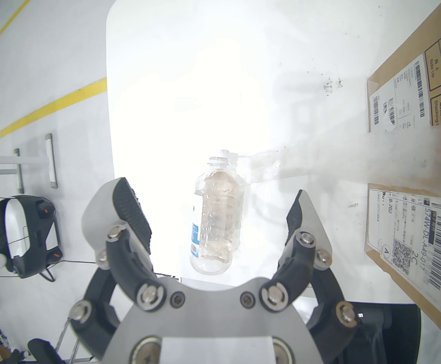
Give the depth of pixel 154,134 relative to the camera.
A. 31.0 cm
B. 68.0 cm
A
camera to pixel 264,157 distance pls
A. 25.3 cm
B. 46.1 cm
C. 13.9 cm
A
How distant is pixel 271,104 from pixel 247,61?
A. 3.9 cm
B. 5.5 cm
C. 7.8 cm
C
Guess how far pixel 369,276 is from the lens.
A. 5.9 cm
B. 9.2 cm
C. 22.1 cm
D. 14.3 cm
C
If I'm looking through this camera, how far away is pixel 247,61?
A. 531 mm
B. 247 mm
B
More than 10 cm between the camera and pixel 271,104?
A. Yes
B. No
A
